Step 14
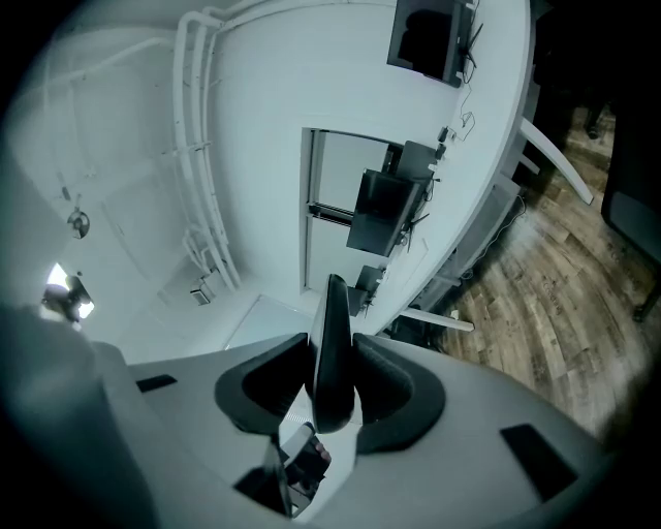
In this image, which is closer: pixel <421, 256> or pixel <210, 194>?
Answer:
Pixel <421, 256>
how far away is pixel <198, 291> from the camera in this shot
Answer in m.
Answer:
1.89 meters
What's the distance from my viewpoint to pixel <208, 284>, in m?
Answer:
2.04 meters
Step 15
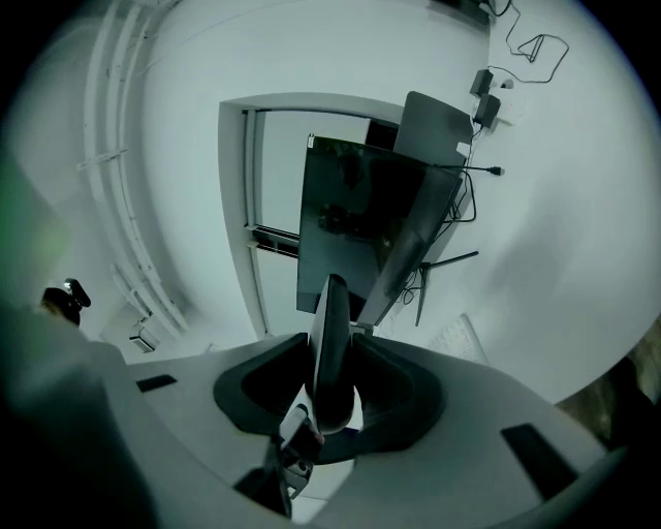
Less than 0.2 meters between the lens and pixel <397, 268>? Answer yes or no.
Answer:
No
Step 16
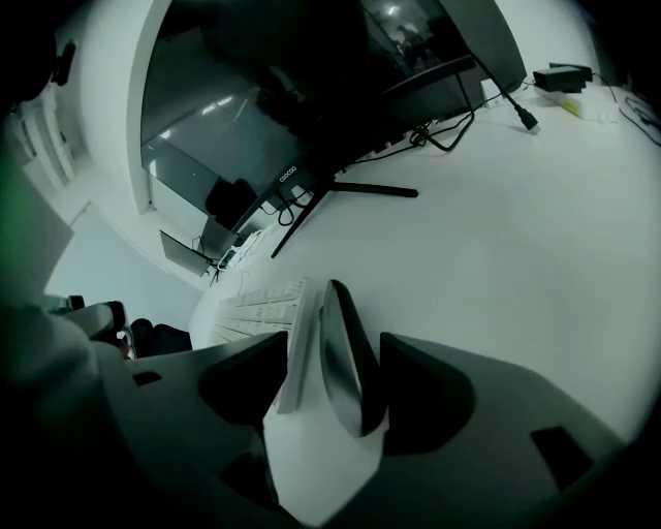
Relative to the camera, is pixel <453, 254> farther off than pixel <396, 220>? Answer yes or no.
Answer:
No
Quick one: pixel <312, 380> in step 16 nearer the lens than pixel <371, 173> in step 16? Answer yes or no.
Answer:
Yes
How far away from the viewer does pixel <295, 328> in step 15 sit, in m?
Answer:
1.54 meters
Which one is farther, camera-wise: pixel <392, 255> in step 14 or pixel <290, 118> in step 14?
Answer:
Pixel <392, 255> in step 14
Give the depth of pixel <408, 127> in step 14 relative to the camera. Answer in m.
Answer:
0.78 meters
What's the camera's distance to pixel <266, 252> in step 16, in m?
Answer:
0.43 meters
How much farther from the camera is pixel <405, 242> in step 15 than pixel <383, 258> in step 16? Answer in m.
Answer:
0.23 meters
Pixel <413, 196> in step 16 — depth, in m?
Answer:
0.17 meters
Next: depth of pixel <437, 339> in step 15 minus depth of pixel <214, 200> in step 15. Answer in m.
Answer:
-0.35 meters
